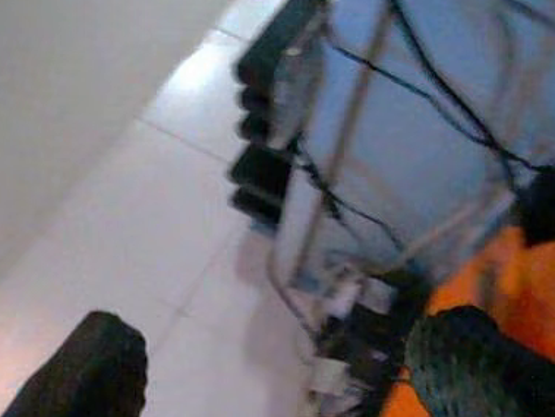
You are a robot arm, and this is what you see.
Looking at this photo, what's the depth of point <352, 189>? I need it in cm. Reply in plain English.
The estimated depth of point <352, 189> from the camera is 67.4 cm.

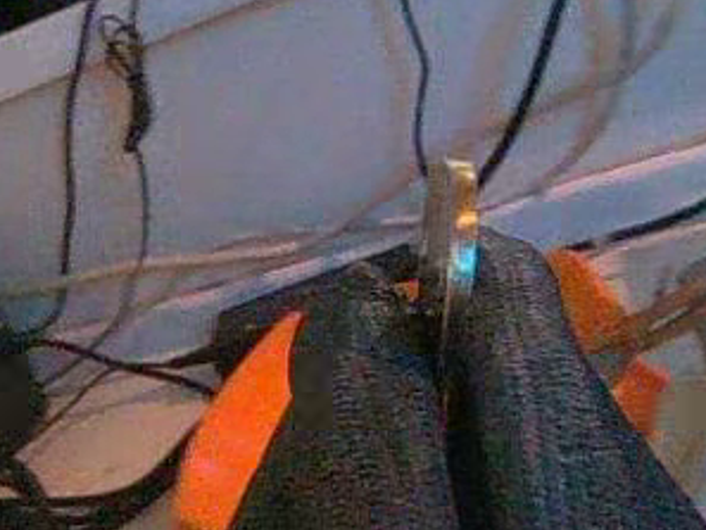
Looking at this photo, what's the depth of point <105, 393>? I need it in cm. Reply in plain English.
The estimated depth of point <105, 393> from the camera is 62.0 cm.

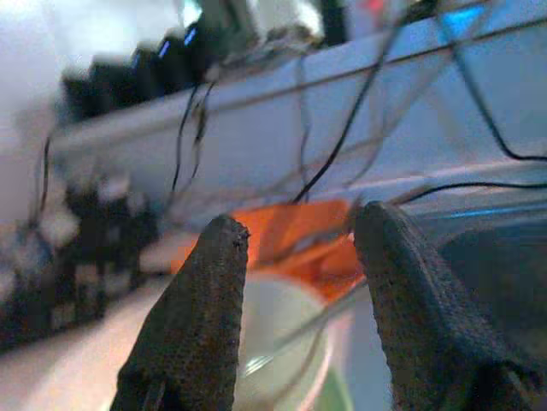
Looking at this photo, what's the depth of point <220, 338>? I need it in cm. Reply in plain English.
The estimated depth of point <220, 338> from the camera is 6.7 cm.

